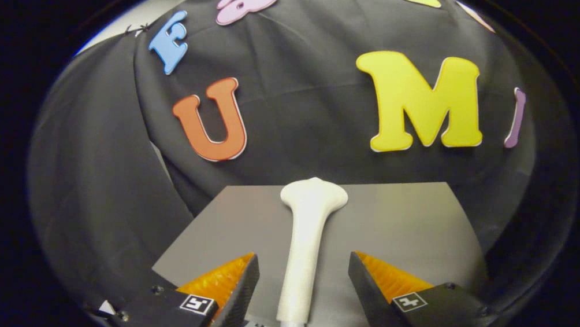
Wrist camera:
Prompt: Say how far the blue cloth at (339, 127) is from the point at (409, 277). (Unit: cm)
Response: This photo doesn't show any blue cloth.

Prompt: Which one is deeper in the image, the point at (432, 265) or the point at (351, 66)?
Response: The point at (351, 66).

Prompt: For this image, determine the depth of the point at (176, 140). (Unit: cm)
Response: About 58 cm.

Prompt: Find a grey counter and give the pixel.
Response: (409, 227)

